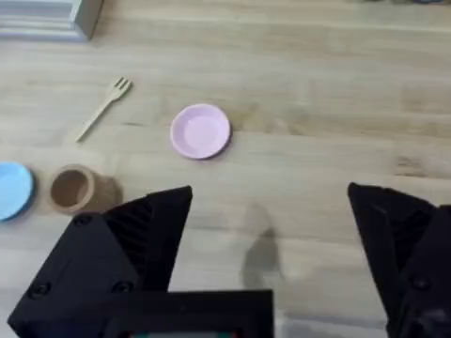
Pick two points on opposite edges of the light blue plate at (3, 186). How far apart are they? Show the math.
Real size ≈ 7.7 cm
Edge pixels: (1, 162), (1, 220)
Size in pixels = 220 - 162 = 58 px
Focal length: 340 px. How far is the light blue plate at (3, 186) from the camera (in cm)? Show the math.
Depth = focal length · real size / size in pixels = 340 · 7.7 / 58 = 45.1 cm
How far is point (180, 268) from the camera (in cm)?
40.6
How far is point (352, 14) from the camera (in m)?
0.52
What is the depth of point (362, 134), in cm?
45.1
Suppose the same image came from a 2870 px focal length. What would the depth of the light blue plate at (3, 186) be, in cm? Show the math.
Depth = focal length · real size / size in pixels = 2870 · 7.7 / 58 = 381.0 cm
